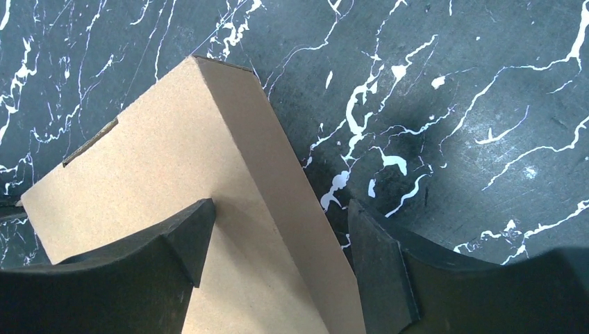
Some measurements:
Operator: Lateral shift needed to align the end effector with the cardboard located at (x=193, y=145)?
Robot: Left 4.1 cm.
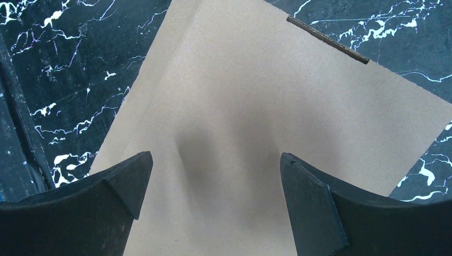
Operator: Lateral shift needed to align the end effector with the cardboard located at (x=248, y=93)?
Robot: Right 2.4 cm.
